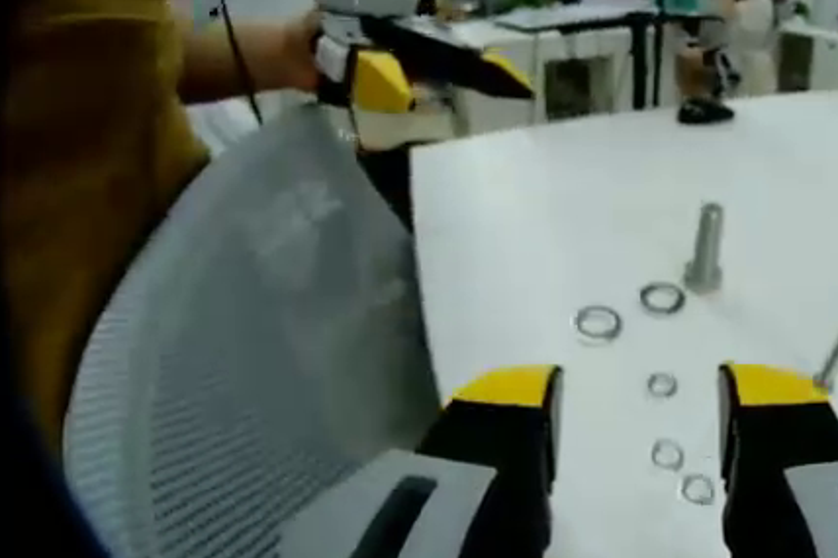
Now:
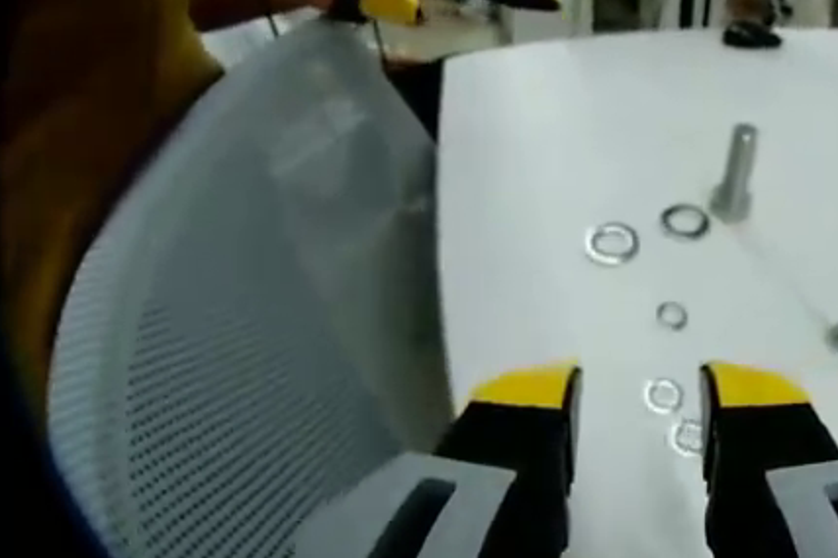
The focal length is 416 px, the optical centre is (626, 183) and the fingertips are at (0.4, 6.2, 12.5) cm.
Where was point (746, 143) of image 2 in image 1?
[714, 221]
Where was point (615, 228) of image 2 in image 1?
[597, 310]
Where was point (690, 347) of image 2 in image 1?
[682, 412]
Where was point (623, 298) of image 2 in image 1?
[613, 373]
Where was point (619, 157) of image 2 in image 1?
[592, 242]
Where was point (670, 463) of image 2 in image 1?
[681, 513]
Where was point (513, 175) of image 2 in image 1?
[492, 264]
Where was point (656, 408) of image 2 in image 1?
[660, 468]
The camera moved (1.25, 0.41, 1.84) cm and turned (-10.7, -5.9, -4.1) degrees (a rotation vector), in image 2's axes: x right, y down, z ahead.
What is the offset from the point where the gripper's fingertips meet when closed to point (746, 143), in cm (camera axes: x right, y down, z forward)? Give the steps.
Same point in image 1: (714, 221)
Lens distortion: too large to triangulate
Estimated depth ≈ 25.7 cm
Right of the camera ≈ 7.7 cm
Down from the camera ≈ -2.5 cm
From the fingertips = (right, down, depth) - fingertips = (7.7, -2.5, 25.7) - (0.4, 6.2, 12.5) = (7.3, -8.7, 13.2) cm
Between the fingers? no
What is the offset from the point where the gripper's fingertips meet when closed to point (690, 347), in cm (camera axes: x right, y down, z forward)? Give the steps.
Same point in image 1: (682, 412)
Lens distortion: too large to triangulate
Estimated depth ≈ 20.6 cm
Right of the camera ≈ 3.4 cm
Down from the camera ≈ 8.7 cm
From the fingertips = (right, down, depth) - fingertips = (3.4, 8.7, 20.6) - (0.4, 6.2, 12.5) = (3.0, 2.5, 8.1) cm
Between the fingers? no
